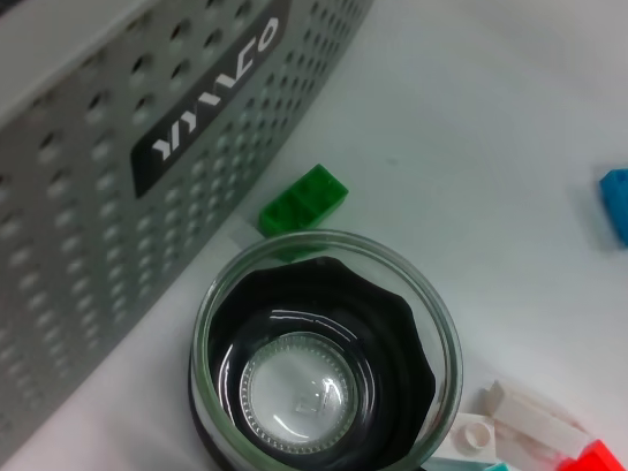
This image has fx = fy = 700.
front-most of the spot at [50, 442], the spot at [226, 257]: the spot at [50, 442]
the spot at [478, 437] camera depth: 227 millimeters
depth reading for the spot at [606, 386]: 259 millimeters
